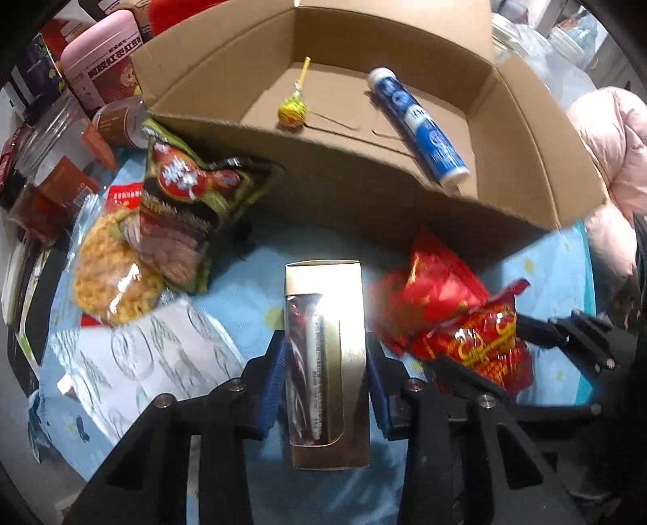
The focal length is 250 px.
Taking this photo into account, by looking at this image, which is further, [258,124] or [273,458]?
[258,124]

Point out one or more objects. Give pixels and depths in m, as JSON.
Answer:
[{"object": "gold box", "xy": [326, 343], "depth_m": 0.091}, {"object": "blue tube", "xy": [420, 129], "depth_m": 0.173}, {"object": "lollipop", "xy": [292, 112], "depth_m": 0.171}, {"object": "cardboard box", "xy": [356, 182], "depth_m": 0.103}]

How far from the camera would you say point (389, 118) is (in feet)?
0.67

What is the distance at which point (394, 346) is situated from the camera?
0.14m

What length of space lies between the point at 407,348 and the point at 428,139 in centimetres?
16.4

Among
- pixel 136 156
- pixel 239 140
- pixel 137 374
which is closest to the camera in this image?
pixel 137 374

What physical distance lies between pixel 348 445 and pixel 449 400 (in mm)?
42

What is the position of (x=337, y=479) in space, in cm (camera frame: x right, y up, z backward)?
(1.0, -13.3, -11.9)

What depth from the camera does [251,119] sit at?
0.19 m

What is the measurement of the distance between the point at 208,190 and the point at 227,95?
12.1 cm

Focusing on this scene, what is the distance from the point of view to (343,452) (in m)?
0.08

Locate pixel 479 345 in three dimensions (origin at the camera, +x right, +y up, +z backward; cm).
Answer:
(9.3, -4.3, -12.2)

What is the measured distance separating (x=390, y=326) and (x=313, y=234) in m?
0.08

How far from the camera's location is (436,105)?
0.728 feet

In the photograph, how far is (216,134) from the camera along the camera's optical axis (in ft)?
0.30

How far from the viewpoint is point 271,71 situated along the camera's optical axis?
0.20 m

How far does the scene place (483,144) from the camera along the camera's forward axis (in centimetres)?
18.5

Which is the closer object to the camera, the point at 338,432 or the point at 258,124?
the point at 338,432
